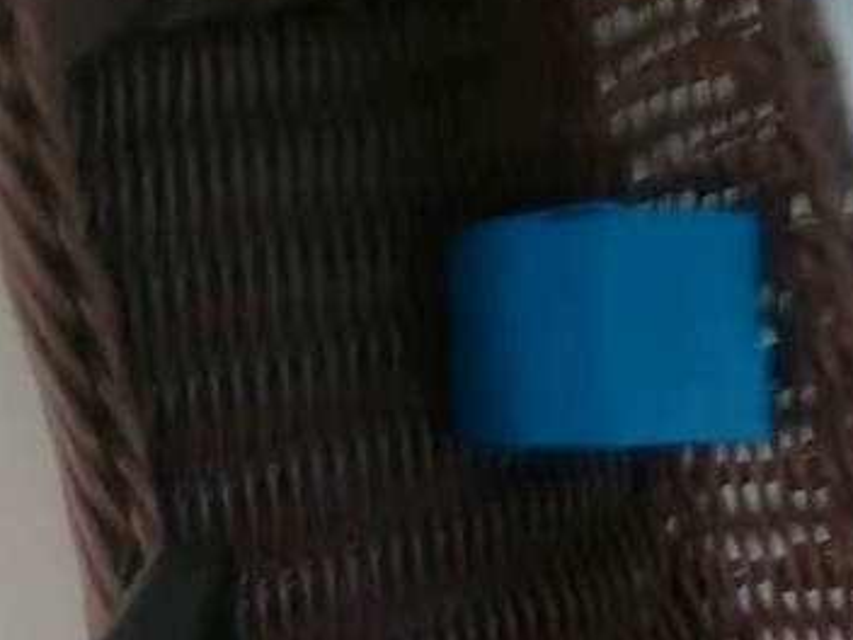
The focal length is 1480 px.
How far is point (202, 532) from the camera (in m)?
0.322
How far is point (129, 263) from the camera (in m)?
0.323
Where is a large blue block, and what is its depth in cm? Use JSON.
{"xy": [604, 318], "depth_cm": 30.3}
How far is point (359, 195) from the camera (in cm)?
34.9
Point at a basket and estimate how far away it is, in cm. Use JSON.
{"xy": [299, 15], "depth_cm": 34.7}
